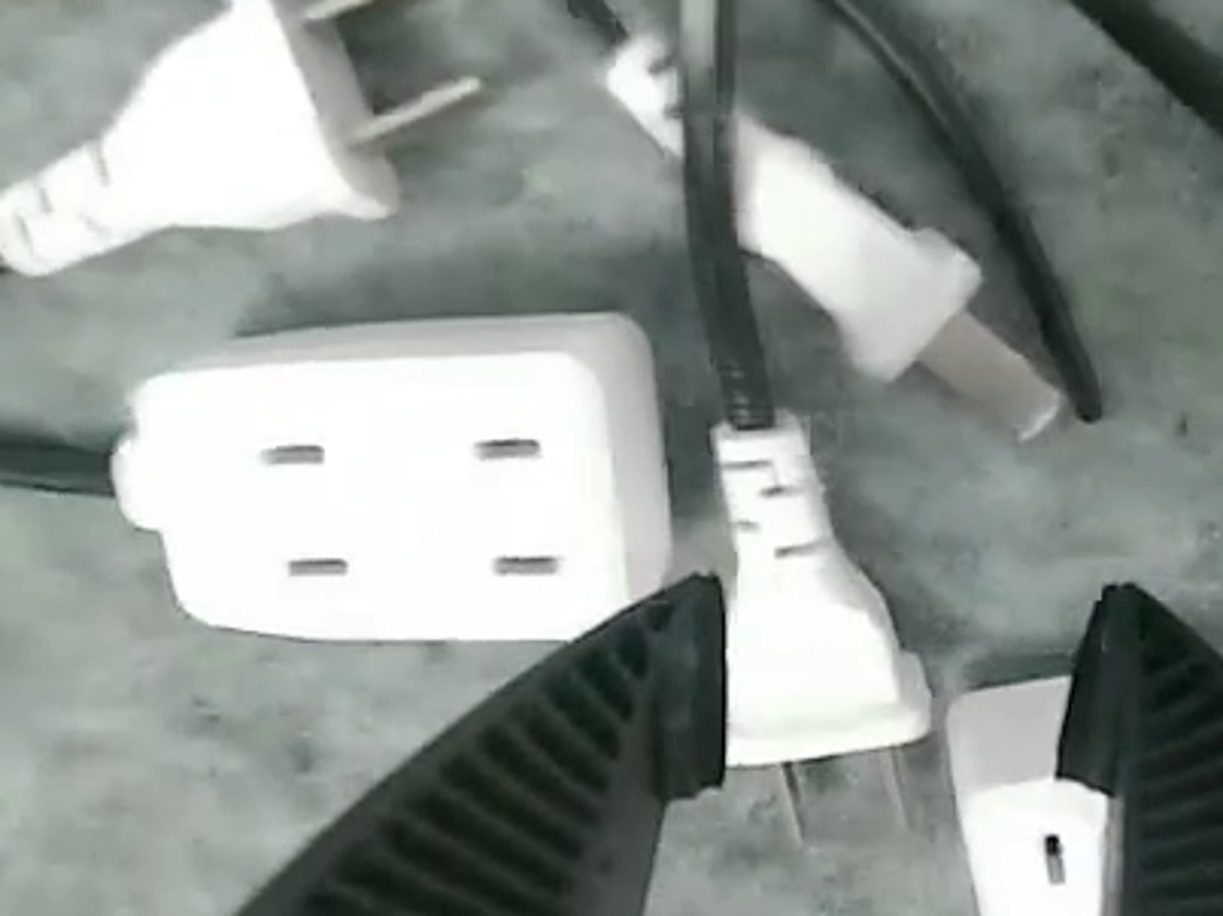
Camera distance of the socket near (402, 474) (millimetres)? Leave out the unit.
142
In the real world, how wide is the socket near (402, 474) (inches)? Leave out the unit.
1.3
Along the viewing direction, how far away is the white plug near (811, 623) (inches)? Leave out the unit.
6.2
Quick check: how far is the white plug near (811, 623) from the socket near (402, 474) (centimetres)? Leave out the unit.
4.8
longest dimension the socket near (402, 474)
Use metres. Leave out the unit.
0.057
